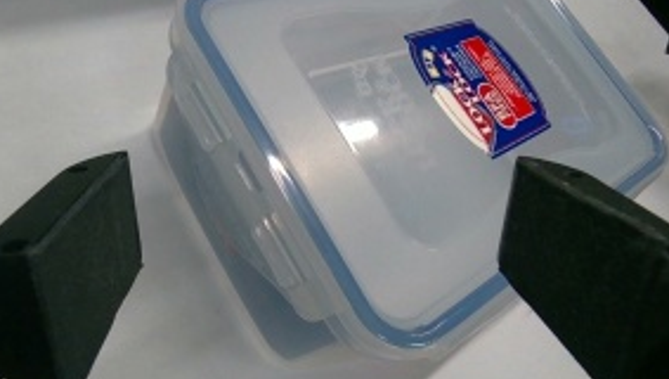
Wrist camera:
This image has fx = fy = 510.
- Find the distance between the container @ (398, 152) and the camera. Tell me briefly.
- Somewhere near 15.6 cm.
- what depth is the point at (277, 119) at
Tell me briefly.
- Looks like 14.0 cm.
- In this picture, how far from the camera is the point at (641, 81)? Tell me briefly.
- 43.4 cm or so.
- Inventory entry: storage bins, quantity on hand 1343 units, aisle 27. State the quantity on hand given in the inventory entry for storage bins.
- 1343 units
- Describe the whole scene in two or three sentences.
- A clear plastic food container with a blue seal around its lid sits on a pale surface. A blue, red and white label is stuck on the lid. Two dark gripper fingers reach in from the left and right sides of the view.
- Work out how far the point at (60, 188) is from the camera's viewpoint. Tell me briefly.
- Somewhere near 8.2 cm.
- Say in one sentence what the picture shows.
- The picture shows a transparent, rectangular lidded container between the two dark fingers of a gripper.
